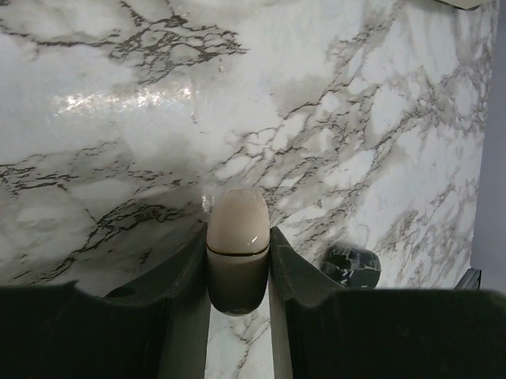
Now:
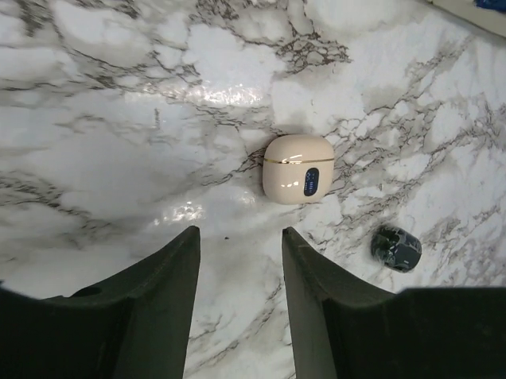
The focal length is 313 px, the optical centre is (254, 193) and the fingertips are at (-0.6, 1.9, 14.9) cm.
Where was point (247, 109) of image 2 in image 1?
[75, 153]
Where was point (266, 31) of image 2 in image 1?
[81, 22]
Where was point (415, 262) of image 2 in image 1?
[375, 281]
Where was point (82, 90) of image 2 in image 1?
out of view
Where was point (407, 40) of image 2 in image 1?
[323, 14]
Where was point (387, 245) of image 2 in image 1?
[339, 273]
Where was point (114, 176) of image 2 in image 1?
out of view
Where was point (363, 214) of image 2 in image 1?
[302, 243]
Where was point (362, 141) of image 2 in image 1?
[284, 155]
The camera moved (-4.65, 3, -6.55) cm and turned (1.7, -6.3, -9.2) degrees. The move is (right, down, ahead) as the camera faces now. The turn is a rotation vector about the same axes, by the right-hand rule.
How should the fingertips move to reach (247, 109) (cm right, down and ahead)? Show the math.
In image 1: (75, 153)
Lens distortion: small
Without the rotation = (75, 153) rotated by (-1.7, 6.3, 9.2) degrees = (126, 140)
Disparity in x = 126 - 247 = -121 px
Pixels from centre = 126 - 254 = -128 px
Depth = (focal length * move right - pixels from centre * move ahead) / disparity = (313 * (-4.65) - (-128) * (-6.55)) / (-121) = (-1455.45 - 838.4) / (-121) = -2293.85 / (-121) = 19.0 cm
Right of the camera = (x - centre x) * depth / focal length = (247 - 254) * 19.0 / 313 = -0.4 cm
Down from the camera = (y - centre y) * depth / focal length = (109 - 193) * 19.0 / 313 = -5.1 cm
Offset = (right, down, depth) - fingertips = (-0.4, -5.1, 19.0) - (-0.6, 1.9, 14.9) = (0.2, -7.0, 4.1) cm
Would the fingertips close on that exact spot? no
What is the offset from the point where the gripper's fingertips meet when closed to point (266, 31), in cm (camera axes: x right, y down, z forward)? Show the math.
In image 1: (81, 22)
Lens distortion: small
Without the rotation = (81, 22) rotated by (-1.7, 6.3, 9.2) degrees = (152, 20)
Disparity in x = 152 - 266 = -114 px
Pixels from centre = 152 - 254 = -102 px
Depth = (focal length * move right - pixels from centre * move ahead) / disparity = (313 * (-4.65) - (-102) * (-6.55)) / (-114) = (-1455.45 - 668.1) / (-114) = -2123.55 / (-114) = 18.6 cm
Right of the camera = (x - centre x) * depth / focal length = (266 - 254) * 18.6 / 313 = 0.7 cm
Down from the camera = (y - centre y) * depth / focal length = (31 - 193) * 18.6 / 313 = -9.6 cm
Offset = (right, down, depth) - fingertips = (0.7, -9.6, 18.6) - (-0.6, 1.9, 14.9) = (1.3, -11.5, 3.7) cm
Would the fingertips close on that exact spot? no
